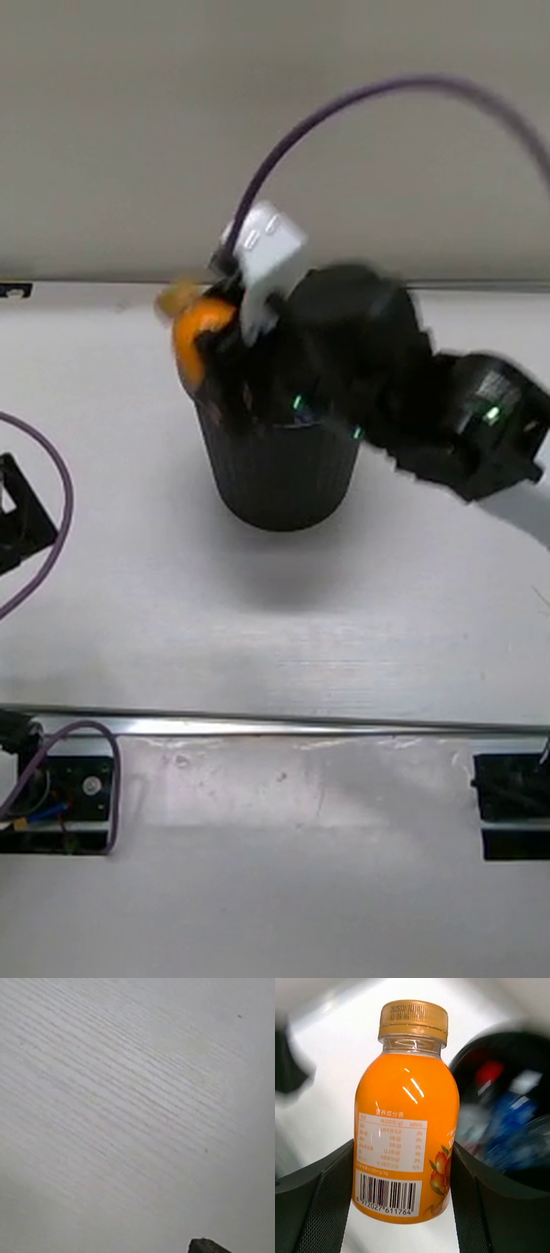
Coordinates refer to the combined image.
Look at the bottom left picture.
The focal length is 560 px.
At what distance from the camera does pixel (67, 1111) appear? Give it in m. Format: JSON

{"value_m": 0.334}

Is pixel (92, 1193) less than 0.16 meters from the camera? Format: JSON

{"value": false}

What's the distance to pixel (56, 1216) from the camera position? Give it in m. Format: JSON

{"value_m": 0.327}

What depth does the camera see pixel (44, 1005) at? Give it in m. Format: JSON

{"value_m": 0.336}

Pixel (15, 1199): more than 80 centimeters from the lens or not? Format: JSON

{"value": false}

